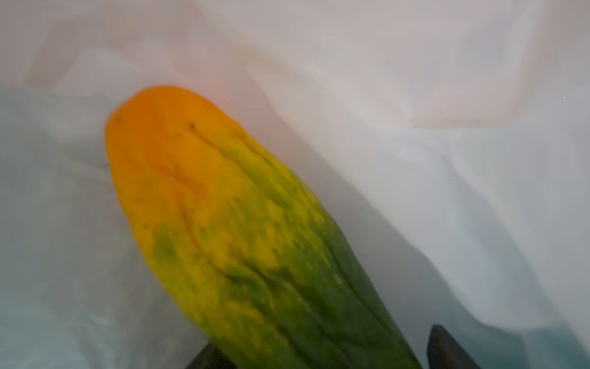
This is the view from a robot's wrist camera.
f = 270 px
Question: Which is closer: the spot at (455, 367), the spot at (38, 307)?
(a) the spot at (455, 367)
(b) the spot at (38, 307)
Answer: (a)

Question: Report the depth value at the spot at (38, 63).
(a) 0.109 metres
(b) 0.057 metres
Answer: (a)

Question: Guess how far the spot at (90, 278) is from the lens.
(a) 0.055 metres
(b) 0.098 metres
Answer: (b)

Question: Verify: the spot at (245, 172) has smaller depth from the camera than the spot at (51, 49).
(a) Yes
(b) No
Answer: (a)

Question: the depth at the spot at (147, 226)?
(a) 0.084 metres
(b) 0.045 metres
Answer: (a)

